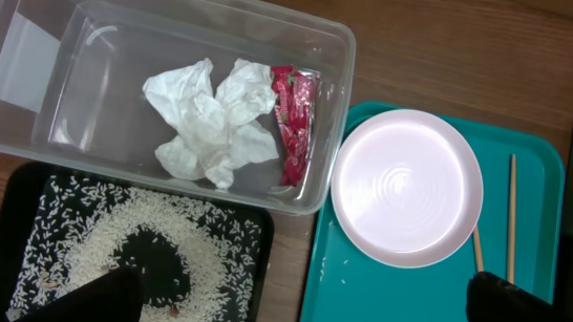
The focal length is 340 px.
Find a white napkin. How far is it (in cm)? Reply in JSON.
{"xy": [223, 142], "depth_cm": 36.2}
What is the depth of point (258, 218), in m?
0.396
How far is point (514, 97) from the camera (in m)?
0.454
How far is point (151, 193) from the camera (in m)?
0.384
